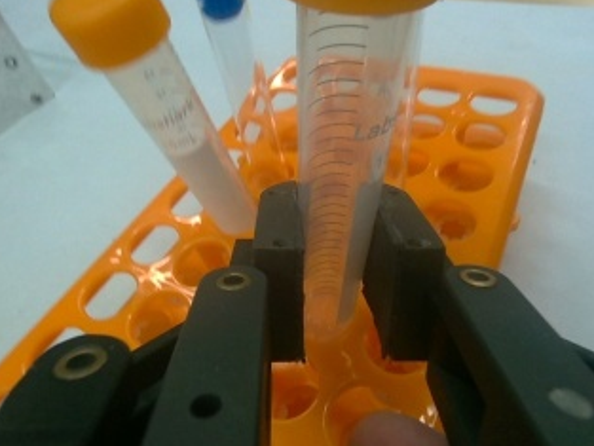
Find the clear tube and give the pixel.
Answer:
(355, 154)

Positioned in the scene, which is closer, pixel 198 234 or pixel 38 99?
pixel 198 234

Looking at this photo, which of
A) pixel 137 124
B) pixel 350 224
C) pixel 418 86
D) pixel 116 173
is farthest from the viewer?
pixel 137 124

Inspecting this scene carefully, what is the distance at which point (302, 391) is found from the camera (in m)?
0.097

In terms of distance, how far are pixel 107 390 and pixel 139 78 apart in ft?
0.204

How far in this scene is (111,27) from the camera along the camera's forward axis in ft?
0.253

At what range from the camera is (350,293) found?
93 mm

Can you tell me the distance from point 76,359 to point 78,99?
321 mm

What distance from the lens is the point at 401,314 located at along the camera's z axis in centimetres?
7.9

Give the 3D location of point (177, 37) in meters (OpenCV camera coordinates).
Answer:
(-0.109, -0.169, 0.374)

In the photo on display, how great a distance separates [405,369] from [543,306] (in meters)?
0.095

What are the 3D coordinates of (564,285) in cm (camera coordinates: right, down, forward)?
(10.7, 2.5, 16.2)

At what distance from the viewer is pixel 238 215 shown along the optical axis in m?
0.133

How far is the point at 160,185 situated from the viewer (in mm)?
243

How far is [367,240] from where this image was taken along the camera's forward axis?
0.087 m

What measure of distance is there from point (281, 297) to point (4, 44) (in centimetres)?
33.4

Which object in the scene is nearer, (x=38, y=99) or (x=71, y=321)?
(x=71, y=321)

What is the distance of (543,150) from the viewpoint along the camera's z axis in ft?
0.688
